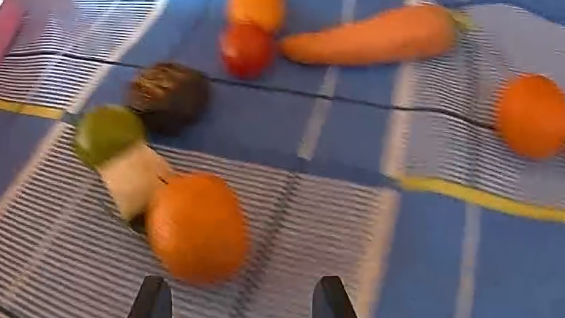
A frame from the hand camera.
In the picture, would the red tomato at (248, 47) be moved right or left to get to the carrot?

right

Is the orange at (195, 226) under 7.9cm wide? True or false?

true

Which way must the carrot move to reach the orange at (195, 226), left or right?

left

